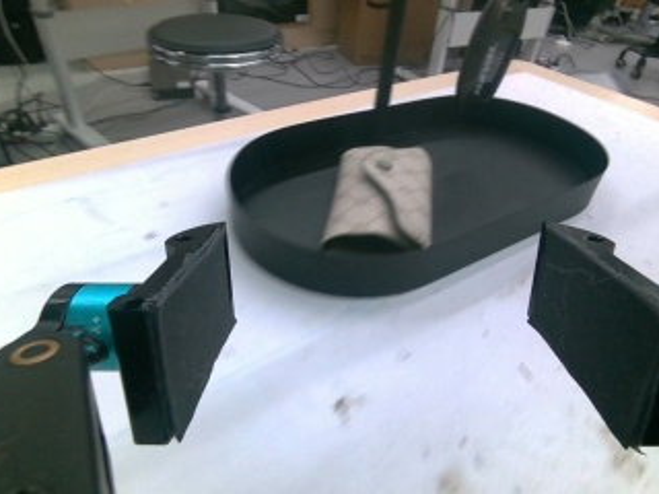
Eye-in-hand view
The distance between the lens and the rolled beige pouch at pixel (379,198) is 267mm.
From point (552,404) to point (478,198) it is 166mm.
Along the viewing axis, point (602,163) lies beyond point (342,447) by 156mm.
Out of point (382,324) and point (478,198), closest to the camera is point (382,324).
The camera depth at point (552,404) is 192mm.
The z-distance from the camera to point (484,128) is 406mm.
